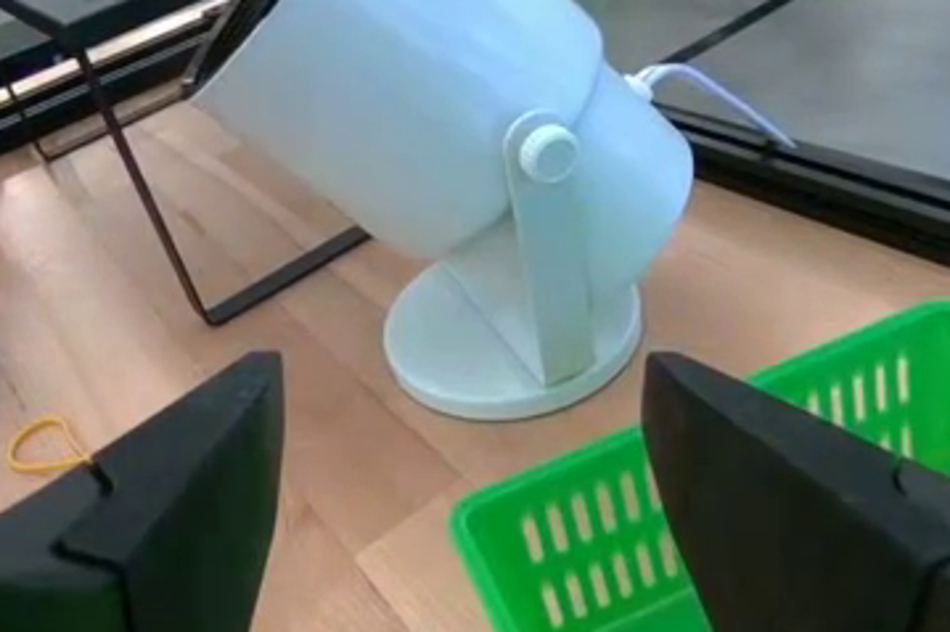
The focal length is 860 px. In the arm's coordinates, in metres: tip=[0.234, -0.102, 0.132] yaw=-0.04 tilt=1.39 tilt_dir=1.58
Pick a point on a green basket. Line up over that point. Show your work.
Green basket: pixel (935, 382)
Going straight down, the gripper lands: below the image
Gap right in the image ~ 0.113 m
Gap up in the image ~ 0.099 m
Image right, in the arm's axes = (cos(yaw), sin(yaw)) = (cos(-0.04), sin(-0.04)) = (0.999, -0.040)
Image up, in the arm's axes = (-sin(yaw), cos(yaw)) = (0.040, 0.999)
Move = gap right * image right + gap up * image up = 0.113 * (0.999, -0.040) + 0.099 * (0.040, 0.999) = (0.117, 0.094) m
Target = tip + move = (0.234, -0.102) + (0.117, 0.094) = (0.351, -0.008) m
Length of the move = sqrt(0.117**2 + 0.094**2) = 0.150 m
Already lined up (within 0.02 m)? 0.150 >= 0.02, so no
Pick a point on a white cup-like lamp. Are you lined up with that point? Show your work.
White cup-like lamp: pixel (400, 67)
Going straight down, the gripper lands: below the image
Gap right in the image ~ -0.012 m
Gap up in the image ~ 0.143 m
Image right, in the arm's axes = (cos(yaw), sin(yaw)) = (cos(-0.04), sin(-0.04)) = (0.999, -0.040)
Image up, in the arm's axes = (-sin(yaw), cos(yaw)) = (0.040, 0.999)
Move = gap right * image right + gap up * image up = -0.012 * (0.999, -0.040) + 0.143 * (0.040, 0.999) = (-0.006, 0.143) m
Target = tip + move = (0.234, -0.102) + (-0.006, 0.143) = (0.228, 0.041) m
Length of the move = sqrt((-0.006)**2 + 0.143**2) = 0.143 m
Lined up (within 0.02 m)? 0.143 >= 0.02, so no
